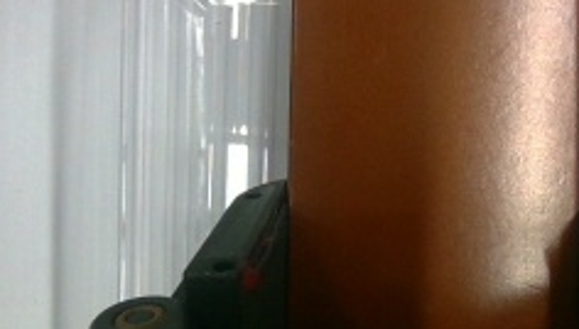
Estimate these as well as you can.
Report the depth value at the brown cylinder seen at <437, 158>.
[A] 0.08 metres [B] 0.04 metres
[A]
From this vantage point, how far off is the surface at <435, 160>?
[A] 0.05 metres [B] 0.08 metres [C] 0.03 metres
[B]
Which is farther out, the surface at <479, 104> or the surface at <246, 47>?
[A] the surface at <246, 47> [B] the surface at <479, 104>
[A]
